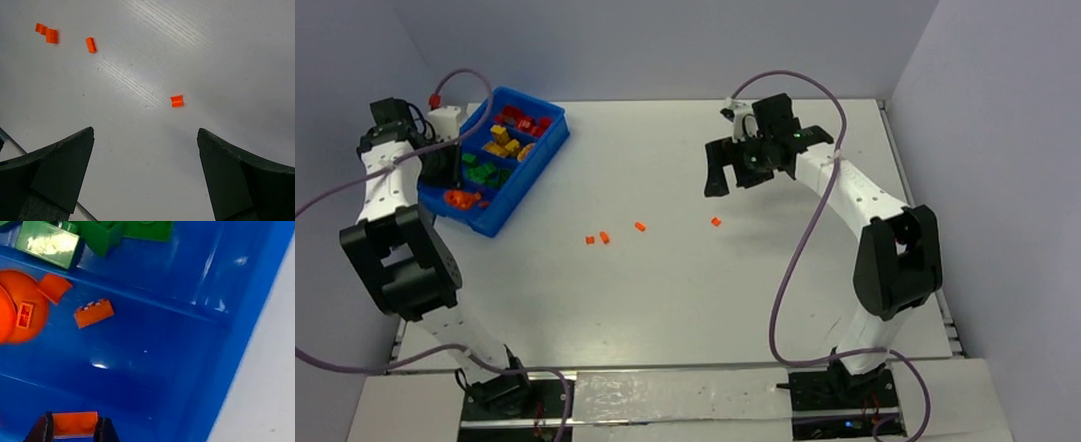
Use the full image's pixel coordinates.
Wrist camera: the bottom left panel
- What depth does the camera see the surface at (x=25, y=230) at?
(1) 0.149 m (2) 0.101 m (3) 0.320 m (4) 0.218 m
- 4
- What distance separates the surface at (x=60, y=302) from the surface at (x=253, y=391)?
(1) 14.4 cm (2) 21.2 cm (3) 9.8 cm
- 1
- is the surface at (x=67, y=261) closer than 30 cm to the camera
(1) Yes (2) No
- 1
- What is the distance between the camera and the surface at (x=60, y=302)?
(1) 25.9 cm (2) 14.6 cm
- 1
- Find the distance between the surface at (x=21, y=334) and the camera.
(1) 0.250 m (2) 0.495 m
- 1
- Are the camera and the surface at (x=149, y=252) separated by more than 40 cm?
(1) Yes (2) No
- 2
